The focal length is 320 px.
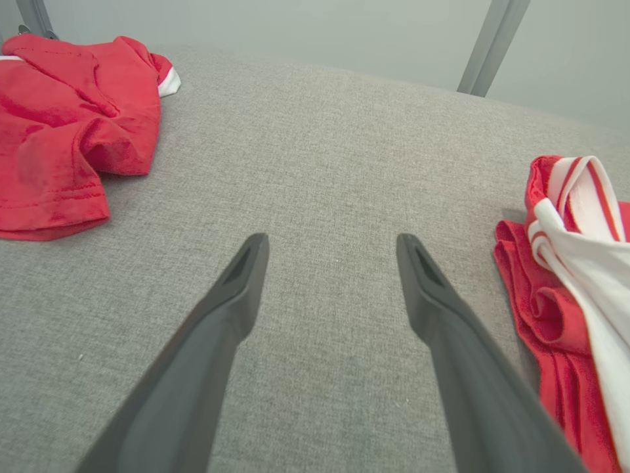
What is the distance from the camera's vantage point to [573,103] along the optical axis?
26.33 inches

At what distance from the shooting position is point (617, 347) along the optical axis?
13.9cm

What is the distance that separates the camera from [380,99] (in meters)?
0.329

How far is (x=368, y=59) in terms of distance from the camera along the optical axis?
674 millimetres

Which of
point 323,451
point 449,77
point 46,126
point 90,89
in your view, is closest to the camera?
point 323,451

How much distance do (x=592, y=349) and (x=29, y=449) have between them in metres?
0.239

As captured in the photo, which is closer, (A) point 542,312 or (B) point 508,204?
(A) point 542,312

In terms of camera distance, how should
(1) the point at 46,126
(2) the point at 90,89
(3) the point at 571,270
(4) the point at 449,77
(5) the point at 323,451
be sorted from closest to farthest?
(5) the point at 323,451 < (3) the point at 571,270 < (1) the point at 46,126 < (2) the point at 90,89 < (4) the point at 449,77

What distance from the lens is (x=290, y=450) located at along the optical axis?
5.13 inches

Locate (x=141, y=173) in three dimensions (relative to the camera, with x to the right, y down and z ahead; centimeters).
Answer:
(-11.0, -4.0, 20.4)

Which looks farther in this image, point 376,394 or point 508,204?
point 508,204

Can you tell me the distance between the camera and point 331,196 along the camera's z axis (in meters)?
0.213

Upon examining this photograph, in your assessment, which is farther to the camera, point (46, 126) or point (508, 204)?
point (508, 204)

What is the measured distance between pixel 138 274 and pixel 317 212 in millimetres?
105

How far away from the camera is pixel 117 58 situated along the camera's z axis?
274 mm

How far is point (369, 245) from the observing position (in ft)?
0.622

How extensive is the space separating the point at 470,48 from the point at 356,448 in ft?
2.447

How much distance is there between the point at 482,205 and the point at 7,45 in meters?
0.377

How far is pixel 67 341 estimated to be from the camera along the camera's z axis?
0.474 feet

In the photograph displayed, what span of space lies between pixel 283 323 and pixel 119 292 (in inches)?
3.25

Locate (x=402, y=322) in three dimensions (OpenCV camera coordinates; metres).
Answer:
(0.044, 0.043, 0.163)

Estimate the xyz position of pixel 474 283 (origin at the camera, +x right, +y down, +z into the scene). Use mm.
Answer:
(90, 27, 180)

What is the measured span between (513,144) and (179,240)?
0.975 feet
